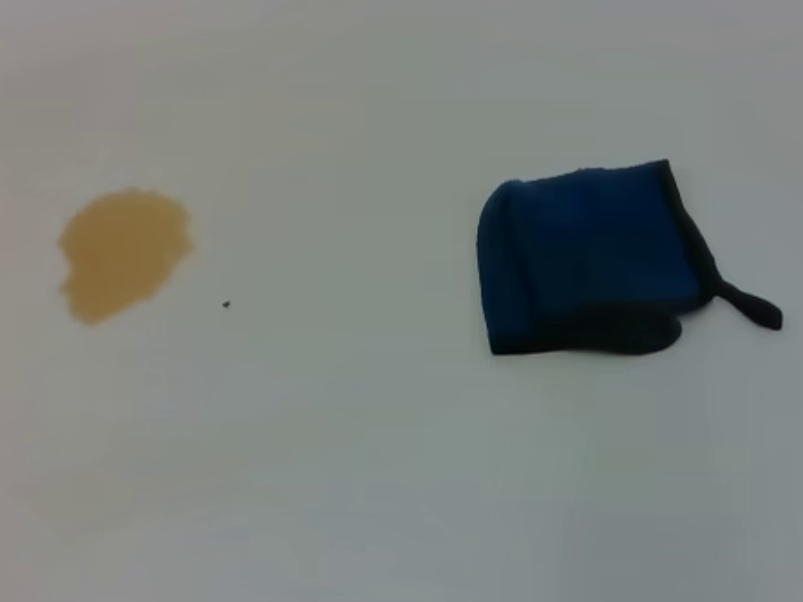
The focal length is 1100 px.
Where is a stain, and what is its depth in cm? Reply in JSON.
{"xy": [123, 252], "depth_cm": 61.8}
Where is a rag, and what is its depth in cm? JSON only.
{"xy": [594, 263], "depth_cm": 59.7}
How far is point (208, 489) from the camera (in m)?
0.537
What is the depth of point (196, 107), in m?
0.680
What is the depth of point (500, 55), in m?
0.706
